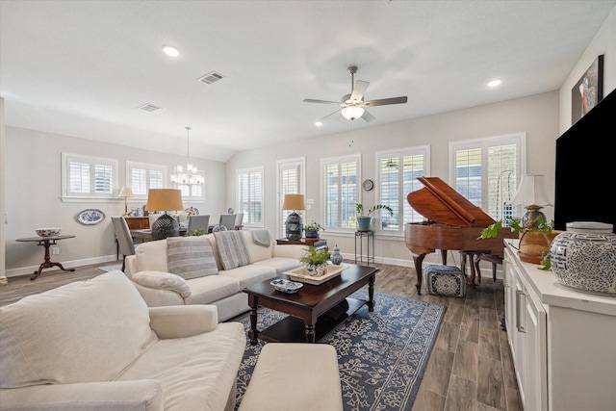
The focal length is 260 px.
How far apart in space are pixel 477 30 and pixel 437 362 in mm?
3067

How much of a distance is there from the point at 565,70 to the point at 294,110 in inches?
149

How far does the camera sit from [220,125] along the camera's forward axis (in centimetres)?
557

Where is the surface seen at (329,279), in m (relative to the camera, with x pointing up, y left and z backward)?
(-0.77, -0.23, -2.69)

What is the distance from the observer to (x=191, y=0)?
2.14 metres

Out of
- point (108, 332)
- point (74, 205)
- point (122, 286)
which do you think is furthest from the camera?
point (74, 205)

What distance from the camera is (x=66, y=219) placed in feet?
17.7

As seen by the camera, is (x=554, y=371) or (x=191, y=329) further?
(x=191, y=329)

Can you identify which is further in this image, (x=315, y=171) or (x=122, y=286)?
(x=315, y=171)

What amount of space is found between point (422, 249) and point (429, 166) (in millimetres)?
2103

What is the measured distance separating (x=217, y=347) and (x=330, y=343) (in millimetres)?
1245

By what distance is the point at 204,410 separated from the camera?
3.34 feet

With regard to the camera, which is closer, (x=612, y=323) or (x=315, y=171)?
(x=612, y=323)

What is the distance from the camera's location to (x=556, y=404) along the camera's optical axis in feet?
3.31

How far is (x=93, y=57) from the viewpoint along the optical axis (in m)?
2.96

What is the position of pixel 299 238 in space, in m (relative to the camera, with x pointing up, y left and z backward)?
(-0.58, 0.15, -4.59)

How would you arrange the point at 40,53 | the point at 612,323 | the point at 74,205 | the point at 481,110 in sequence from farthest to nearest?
the point at 74,205
the point at 481,110
the point at 40,53
the point at 612,323

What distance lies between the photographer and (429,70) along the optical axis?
3289mm

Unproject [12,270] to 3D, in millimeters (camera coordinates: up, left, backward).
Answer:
(-1191, 5369, -4691)

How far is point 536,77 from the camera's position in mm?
3465

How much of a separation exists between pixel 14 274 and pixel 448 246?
24.0 ft

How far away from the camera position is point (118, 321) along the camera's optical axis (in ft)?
4.38

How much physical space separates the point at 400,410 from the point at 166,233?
3265 mm
